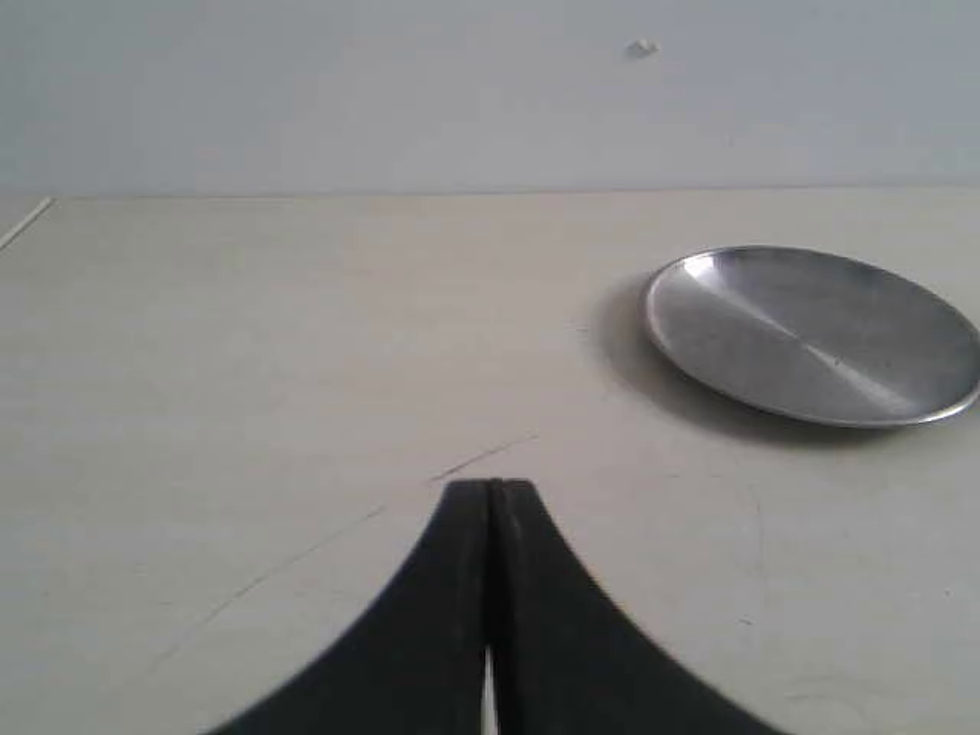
Left of the end effector or right of it, where's the plate located at (810,333)?
right
Would moving the gripper 20 cm in its pointing direction leave it still before the plate located at (810,333)? Yes or no?
yes
